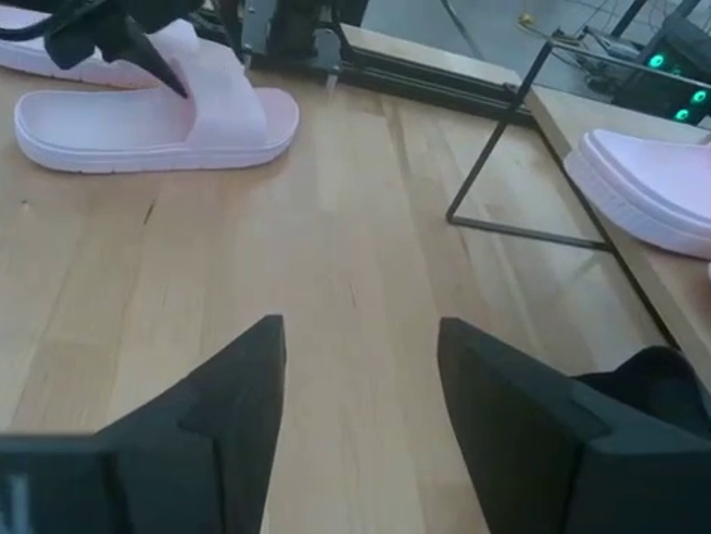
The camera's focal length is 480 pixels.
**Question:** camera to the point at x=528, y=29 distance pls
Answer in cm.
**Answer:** 399.2 cm

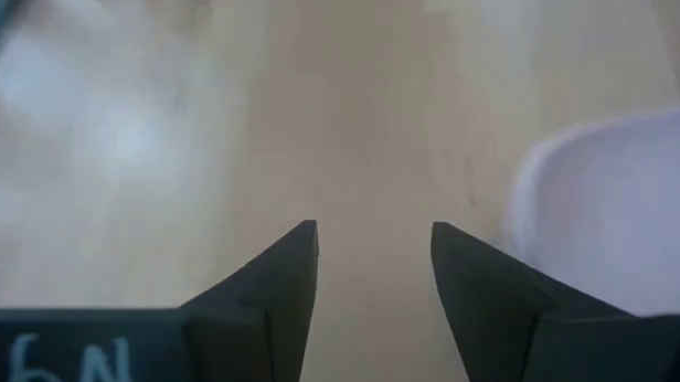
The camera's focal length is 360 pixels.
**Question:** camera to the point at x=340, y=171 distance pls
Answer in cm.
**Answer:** 16.8 cm

